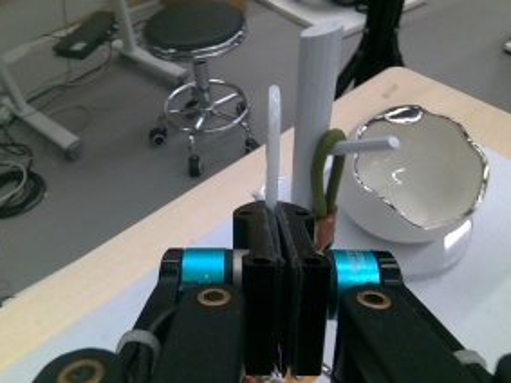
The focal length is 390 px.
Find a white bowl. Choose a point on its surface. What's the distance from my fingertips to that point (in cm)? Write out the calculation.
Where the fingertips would meet: pixel (266, 242), depth ~ 11.4 cm
White bowl: pixel (412, 190), depth ~ 41.5 cm
Forward = object depth - fingertip depth = 41.5 - 11.4 = 30.1 cm
Right of the fingertips ~ 18.1 cm
Down from the fingertips ~ -3.5 cm
Total distance = sqrt(forward**2 + right**2 + down**2) = sqrt(30.1**2 + 18.1**2 + (-3.5)**2) = 35.3 cm
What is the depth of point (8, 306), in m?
0.414
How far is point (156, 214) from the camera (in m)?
0.482
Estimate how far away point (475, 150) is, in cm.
36.5
